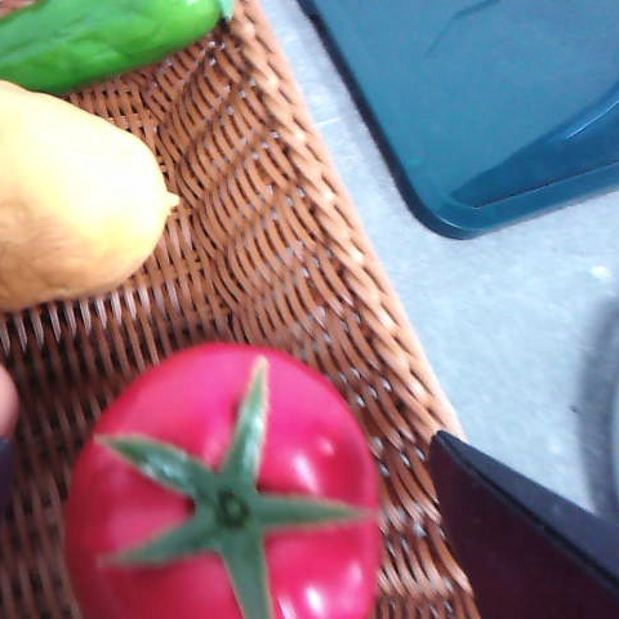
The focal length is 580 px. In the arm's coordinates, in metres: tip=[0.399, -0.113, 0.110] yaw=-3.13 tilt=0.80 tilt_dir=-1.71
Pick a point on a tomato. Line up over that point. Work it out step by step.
Tomato: at (227, 495)
Going straight down, the gripper lands at: (226, 453)
Gap right in the image ≈ 0.000 m
Gap up in the image ≈ -0.008 m
Image right, in the arm's axes = (cos(yaw), sin(yaw)) = (cos(-3.13), sin(-3.13)) = (-1.000, -0.012)
Image up, in the arm's axes = (-sin(yaw), cos(yaw)) = (0.012, -1.000)
Move = gap right × image right + gap up × image up = 0.000 × (-1.000, -0.012) + (-0.008) × (0.012, -1.000) = (0.000, 0.008) m
Goal = tip + move = (0.399, -0.113) + (0.000, 0.008) = (0.399, -0.105) m
Distance to move = √(0.000² + 0.008²) = 0.008 m
Lined up to begin with (within 0.02 m)? 0.008 < 0.02, so yes
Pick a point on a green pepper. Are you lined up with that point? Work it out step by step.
Green pepper: at (61, 39)
Going straight down, the gripper lands at: (226, 453)
Gap right in the image ≈ -0.050 m
Gap up in the image ≈ 0.132 m
Image right, in the arm's axes = (cos(yaw), sin(yaw)) = (cos(-3.13), sin(-3.13)) = (-1.000, -0.012)
Image up, in the arm's axes = (-sin(yaw), cos(yaw)) = (0.012, -1.000)
Move = gap right × image right + gap up × image up = -0.050 × (-1.000, -0.012) + 0.132 × (0.012, -1.000) = (0.052, -0.131) m
Goal = tip + move = (0.399, -0.113) + (0.052, -0.131) = (0.451, -0.244) m
Distance to move = √(0.052² + (-0.131)²) = 0.141 m
Lined up (within 0.02 m)? 0.141 ≥ 0.02, so no
